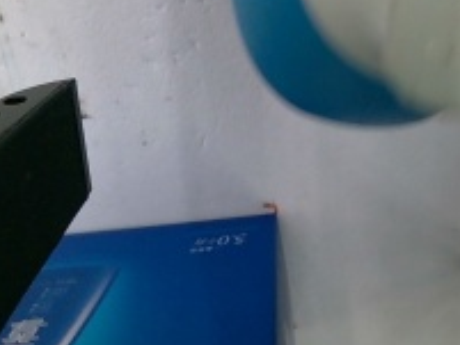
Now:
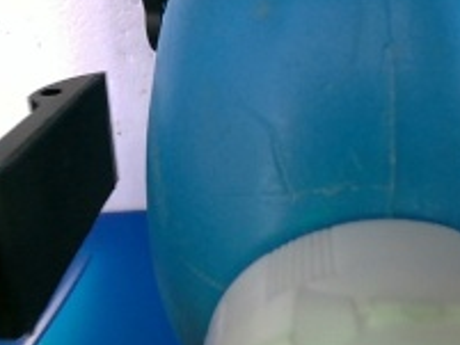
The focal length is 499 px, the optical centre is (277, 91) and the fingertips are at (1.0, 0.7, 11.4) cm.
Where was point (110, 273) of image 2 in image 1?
[142, 283]
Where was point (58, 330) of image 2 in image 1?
[90, 337]
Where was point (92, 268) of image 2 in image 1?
[122, 279]
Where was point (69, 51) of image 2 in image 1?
[93, 61]
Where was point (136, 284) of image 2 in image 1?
[169, 292]
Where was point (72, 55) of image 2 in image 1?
[95, 66]
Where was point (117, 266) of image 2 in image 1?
[149, 276]
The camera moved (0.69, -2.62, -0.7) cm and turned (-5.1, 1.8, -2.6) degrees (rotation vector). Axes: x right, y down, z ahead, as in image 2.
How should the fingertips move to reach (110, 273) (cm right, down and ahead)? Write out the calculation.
Same point in image 1: (142, 283)
Lens distortion: small
With the camera's turn undone = (142, 283) rotated by (5.1, -1.8, 2.6) degrees = (122, 229)
Parallax in y = 229 - 273 = -44 px
Pixels from centre = 229 - 91 = 138 px
Depth = (focal length · move down - pixels from centre · move ahead) / parallax = (499 · (-2.62) - 138 · (-0.7)) / (-44) = (-1307.38 - (-96.6)) / (-44) = -1210.78 / (-44) = 27.5 cm
Right of the camera = (x - centre x) · depth / focal length = (110 - 277) · 27.5 / 499 = -9.2 cm
Down from the camera = (y - centre y) · depth / focal length = (273 - 91) · 27.5 / 499 = 10.0 cm
Offset = (right, down, depth) - fingertips = (-9.2, 10.0, 27.5) - (1.0, 0.7, 11.4) = (-10.2, 9.3, 16.1) cm
Would closing now pinch that exact spot? no
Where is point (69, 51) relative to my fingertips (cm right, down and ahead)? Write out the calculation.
Same point in image 1: (93, 61)
Lens distortion: small
With the camera's turn undone = (93, 61) rotated by (5.1, -1.8, 2.6) degrees = (76, 7)
Parallax in y = 7 - 51 = -44 px
Pixels from centre = 7 - 91 = -84 px
Depth = (focal length · move down - pixels from centre · move ahead) / parallax = (499 · (-2.62) - (-84) · (-0.7)) / (-44) = (-1307.38 - 58.8) / (-44) = -1366.18 / (-44) = 31.0 cm
Right of the camera = (x - centre x) · depth / focal length = (69 - 277) · 31.0 / 499 = -12.9 cm
Down from the camera = (y - centre y) · depth / focal length = (51 - 91) · 31.0 / 499 = -2.5 cm
Offset = (right, down, depth) - fingertips = (-12.9, -2.5, 31.0) - (1.0, 0.7, 11.4) = (-13.9, -3.2, 19.6) cm
Would closing now pinch that exact spot? no
